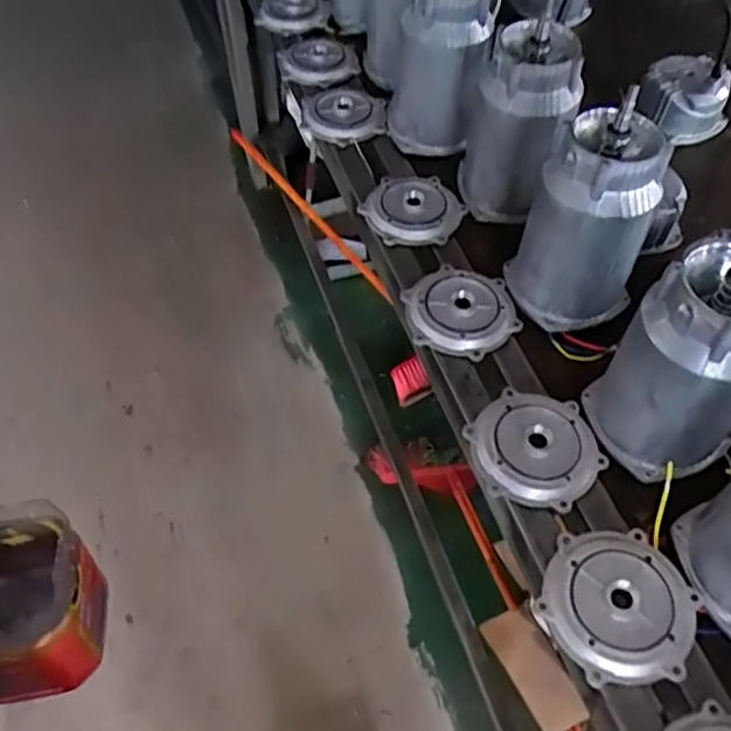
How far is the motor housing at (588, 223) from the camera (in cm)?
71.2
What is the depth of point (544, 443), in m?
0.66
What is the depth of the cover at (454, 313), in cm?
77.6
